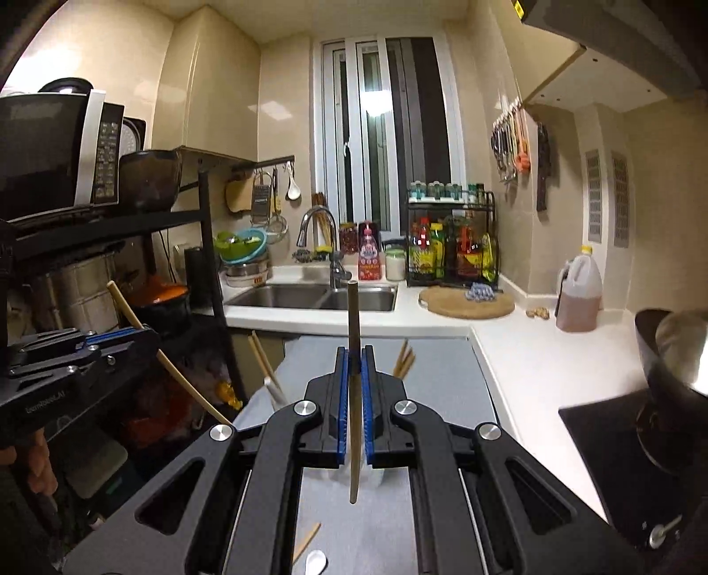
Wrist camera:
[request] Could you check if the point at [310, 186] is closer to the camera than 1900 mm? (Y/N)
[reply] Y
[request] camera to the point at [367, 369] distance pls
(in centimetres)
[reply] Approximately 10.3 cm.
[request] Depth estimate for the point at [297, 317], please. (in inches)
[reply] 33.9 in, roughly.
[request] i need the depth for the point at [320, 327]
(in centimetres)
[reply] I'd estimate 81.1 cm.
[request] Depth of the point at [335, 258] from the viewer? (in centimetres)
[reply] Roughly 117.9 cm.
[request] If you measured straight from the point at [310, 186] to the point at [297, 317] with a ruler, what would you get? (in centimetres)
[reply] About 73.1 cm, straight-line.
